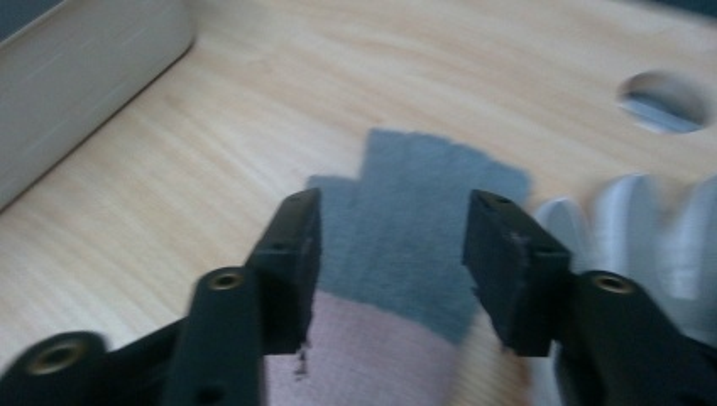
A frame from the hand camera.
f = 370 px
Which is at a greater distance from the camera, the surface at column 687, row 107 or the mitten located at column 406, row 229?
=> the surface at column 687, row 107
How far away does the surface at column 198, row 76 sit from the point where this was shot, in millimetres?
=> 259mm
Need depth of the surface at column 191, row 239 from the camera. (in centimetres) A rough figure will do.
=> 20cm
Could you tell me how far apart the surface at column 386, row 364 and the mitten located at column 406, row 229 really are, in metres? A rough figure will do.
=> 0.06m
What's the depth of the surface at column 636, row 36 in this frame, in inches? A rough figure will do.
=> 10in
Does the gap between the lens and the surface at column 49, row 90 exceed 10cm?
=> yep
